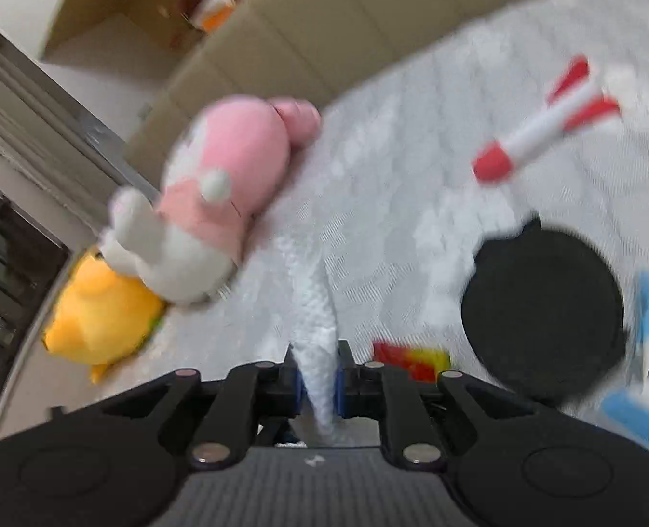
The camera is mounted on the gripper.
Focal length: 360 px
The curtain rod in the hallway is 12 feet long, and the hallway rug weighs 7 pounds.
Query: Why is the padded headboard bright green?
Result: It isn't green; it's beige.
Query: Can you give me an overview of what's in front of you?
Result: I see a bed with a pale, quilted cover and a padded beige headboard. A pink and white plush toy and a yellow plush sit on one side, with a flat round black object and a red and white rocket-shaped item on the other. My black gripper is in the foreground, with a strip of white material at its jaws.
Query: Does the flat round black container at column 542, row 310 appear deeper in the image than the surface at column 356, row 31? (Y/N)
Result: N
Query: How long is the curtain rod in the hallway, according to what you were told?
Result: The curtain rod in the hallway is 12 feet long.
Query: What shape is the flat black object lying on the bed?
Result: It is round, with a small tab sticking out at its edge.
Query: Could you estimate how far the beige headboard at column 363, row 26 is from the camera (cm)?
Result: About 62.3 centimeters from the camera.
